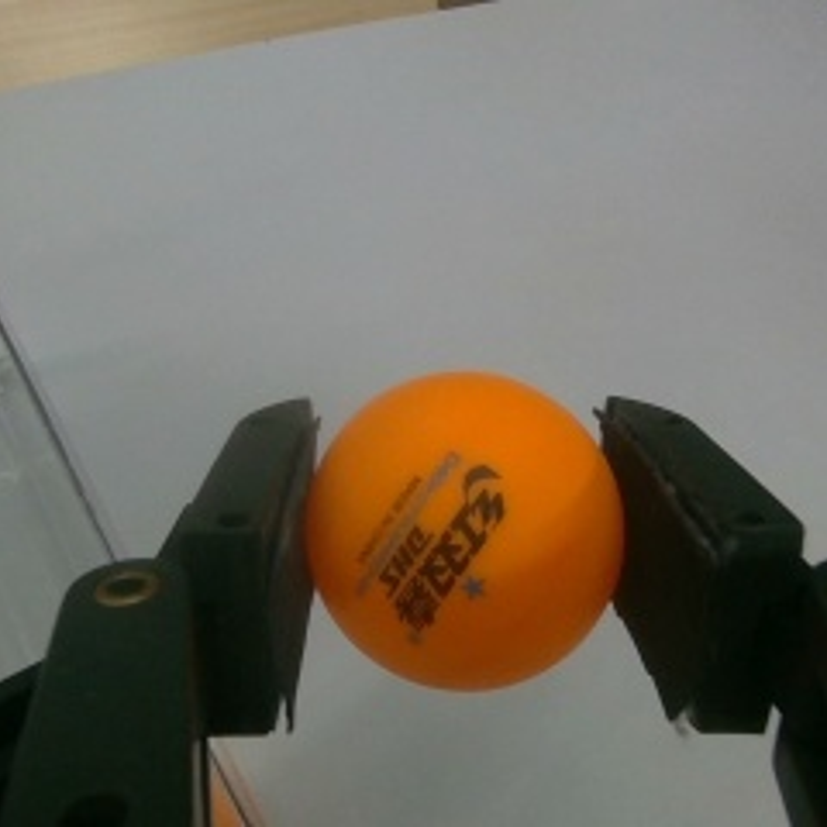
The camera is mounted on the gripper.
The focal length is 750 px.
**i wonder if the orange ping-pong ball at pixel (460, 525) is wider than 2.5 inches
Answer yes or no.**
No.

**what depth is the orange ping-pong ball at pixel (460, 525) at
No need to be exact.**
8 centimetres.

